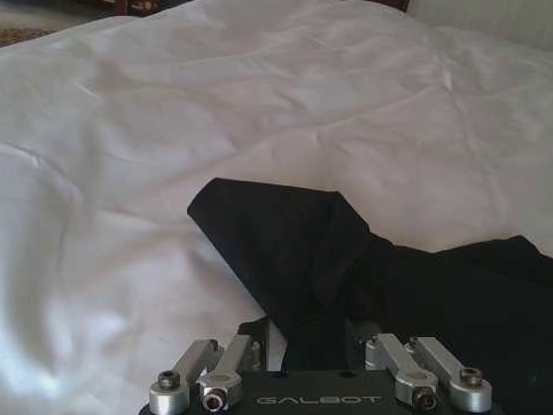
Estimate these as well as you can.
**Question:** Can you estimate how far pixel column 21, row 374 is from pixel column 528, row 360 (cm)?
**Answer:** The distance is about 23.9cm.

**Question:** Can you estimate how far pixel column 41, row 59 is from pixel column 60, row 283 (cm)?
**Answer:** The distance is about 26.1cm.

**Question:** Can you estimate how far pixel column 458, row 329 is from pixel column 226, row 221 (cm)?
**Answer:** The distance is about 14.1cm.

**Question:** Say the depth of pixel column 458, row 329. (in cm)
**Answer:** That's 23.8cm.

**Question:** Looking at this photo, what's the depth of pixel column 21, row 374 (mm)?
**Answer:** Depth: 186mm.

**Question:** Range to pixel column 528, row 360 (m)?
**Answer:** Roughly 0.225m from the viewpoint.

